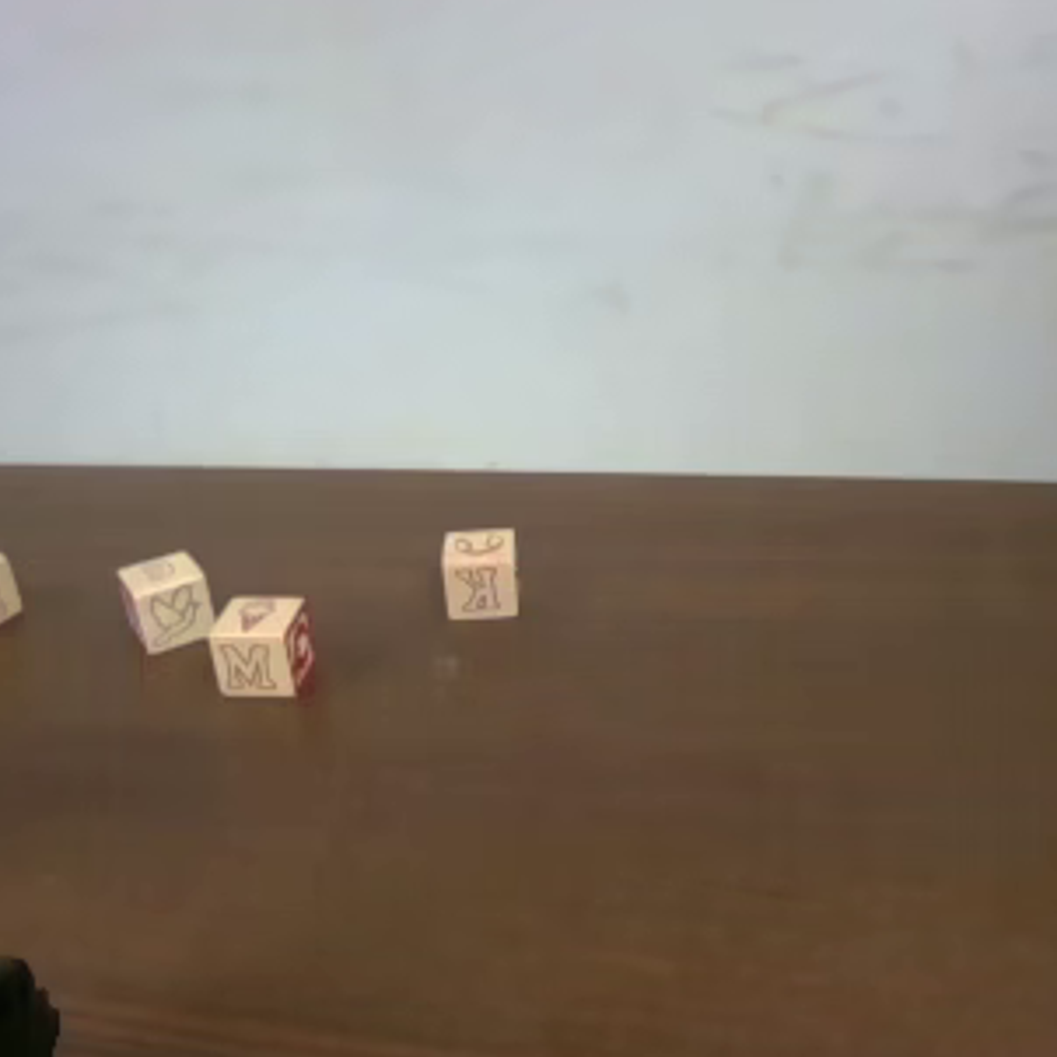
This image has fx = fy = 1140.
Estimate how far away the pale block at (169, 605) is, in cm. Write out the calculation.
Actual span: about 3.9 cm
Edge pixels: (155, 558), (181, 645)
Span in the image = sqrt((181 - 155)^2 + (645 - 558)^2) = 91 px
Depth = focal length * actual span / span in the image = 1140 * 3.9 / 91 = 48.9 cm
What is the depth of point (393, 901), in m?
0.35
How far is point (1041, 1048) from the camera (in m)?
0.29
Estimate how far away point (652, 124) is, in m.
0.54
